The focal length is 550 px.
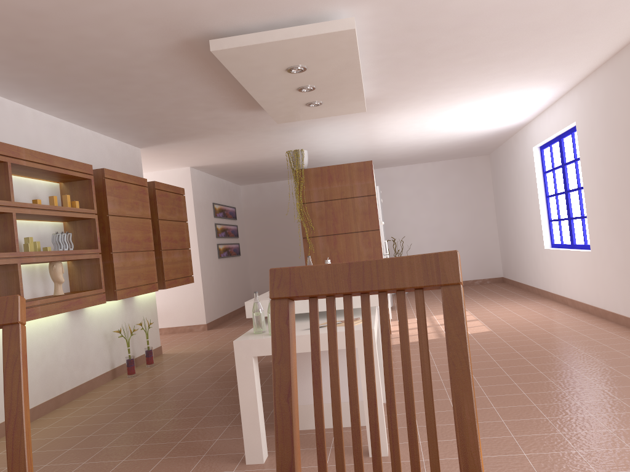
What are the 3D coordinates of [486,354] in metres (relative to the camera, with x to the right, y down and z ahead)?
(1.48, 1.03, 4.70)

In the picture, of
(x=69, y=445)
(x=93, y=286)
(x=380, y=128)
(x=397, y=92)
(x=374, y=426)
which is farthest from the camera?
(x=380, y=128)

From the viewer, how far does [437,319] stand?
693 centimetres

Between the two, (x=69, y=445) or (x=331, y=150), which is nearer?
(x=69, y=445)

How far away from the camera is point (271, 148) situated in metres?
7.51

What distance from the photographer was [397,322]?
23.1ft

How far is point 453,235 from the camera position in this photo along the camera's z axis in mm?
10739

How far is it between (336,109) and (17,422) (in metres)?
4.49

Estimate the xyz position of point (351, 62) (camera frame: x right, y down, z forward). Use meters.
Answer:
(0.26, -1.23, 3.86)

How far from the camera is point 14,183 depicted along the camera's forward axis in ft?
13.6

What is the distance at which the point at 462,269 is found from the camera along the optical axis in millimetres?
10711

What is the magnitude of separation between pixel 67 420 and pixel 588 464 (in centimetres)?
348

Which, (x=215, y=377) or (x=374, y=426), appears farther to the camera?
(x=215, y=377)

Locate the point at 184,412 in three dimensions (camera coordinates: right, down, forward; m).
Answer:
(-0.95, 1.28, 3.95)

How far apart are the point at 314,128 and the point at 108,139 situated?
2.33m

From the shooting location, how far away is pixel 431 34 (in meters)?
3.86

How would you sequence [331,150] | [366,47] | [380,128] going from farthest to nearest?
[331,150] → [380,128] → [366,47]

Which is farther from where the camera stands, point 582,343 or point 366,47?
point 582,343

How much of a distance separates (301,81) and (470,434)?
3675 mm

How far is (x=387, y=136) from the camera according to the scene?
7583 millimetres

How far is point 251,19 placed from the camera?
3305 mm

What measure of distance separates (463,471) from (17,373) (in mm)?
814

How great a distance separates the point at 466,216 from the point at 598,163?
523 cm
